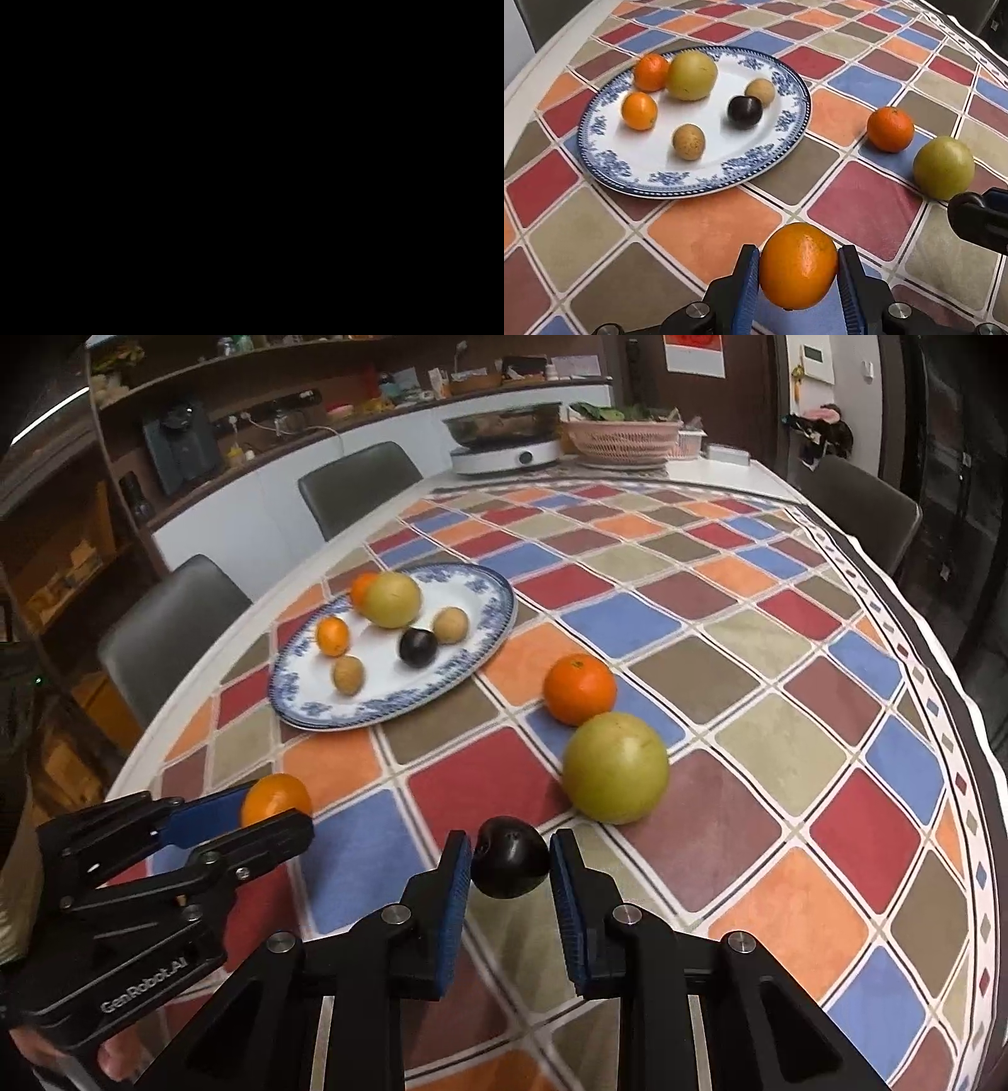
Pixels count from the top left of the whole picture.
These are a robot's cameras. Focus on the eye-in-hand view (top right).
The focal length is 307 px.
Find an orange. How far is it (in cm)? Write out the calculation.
Location: (800, 267)
Edge pixels: (762, 251), (832, 282)
Apparent span = √((832 - 762)² + (282 - 251)²) = 77 px
True span ≈ 2.8 cm
Depth = focal length · true span / apparent span = 307 · 2.8 / 77 = 11.2 cm
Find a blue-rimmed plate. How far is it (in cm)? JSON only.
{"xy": [752, 167], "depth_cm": 21.2}
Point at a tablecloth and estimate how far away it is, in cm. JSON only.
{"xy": [712, 222], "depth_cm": 19.5}
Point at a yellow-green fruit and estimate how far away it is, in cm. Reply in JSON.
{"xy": [693, 75], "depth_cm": 24.7}
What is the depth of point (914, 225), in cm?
20.6
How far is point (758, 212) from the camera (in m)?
0.203
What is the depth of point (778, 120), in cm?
25.3
